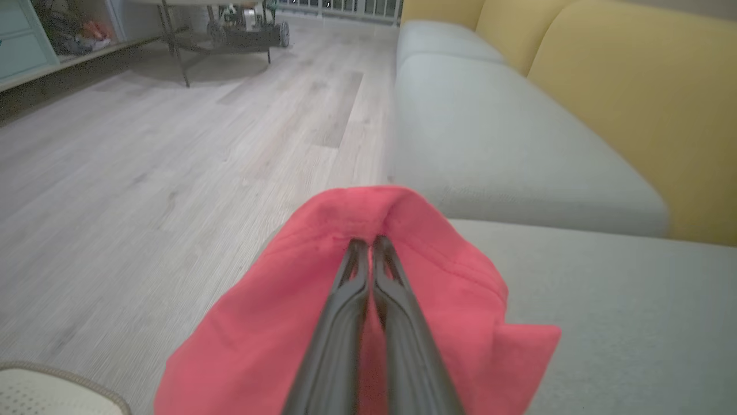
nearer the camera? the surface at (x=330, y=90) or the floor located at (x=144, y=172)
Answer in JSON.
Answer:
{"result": "floor located at (x=144, y=172)"}
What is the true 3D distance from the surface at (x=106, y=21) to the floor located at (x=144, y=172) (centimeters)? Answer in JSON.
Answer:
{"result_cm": 140.3}
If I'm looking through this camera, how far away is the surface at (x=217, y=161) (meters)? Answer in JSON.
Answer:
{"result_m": 1.114}
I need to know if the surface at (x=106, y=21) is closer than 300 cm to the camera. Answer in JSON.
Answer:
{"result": true}
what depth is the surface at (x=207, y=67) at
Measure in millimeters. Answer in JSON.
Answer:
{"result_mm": 1942}
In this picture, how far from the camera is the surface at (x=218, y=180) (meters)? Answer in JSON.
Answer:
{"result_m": 1.033}
